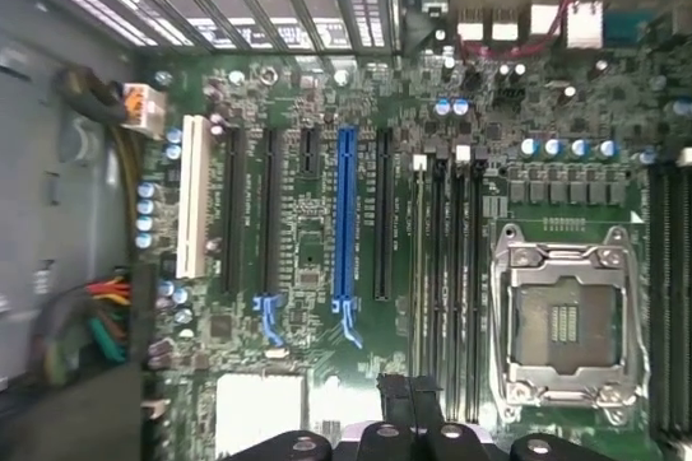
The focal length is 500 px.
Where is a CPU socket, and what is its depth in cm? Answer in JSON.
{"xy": [567, 347], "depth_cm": 26.1}
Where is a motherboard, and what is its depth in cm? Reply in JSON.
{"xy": [507, 231], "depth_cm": 26.7}
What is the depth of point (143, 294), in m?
0.261
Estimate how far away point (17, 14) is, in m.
0.198
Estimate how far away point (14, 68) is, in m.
0.198
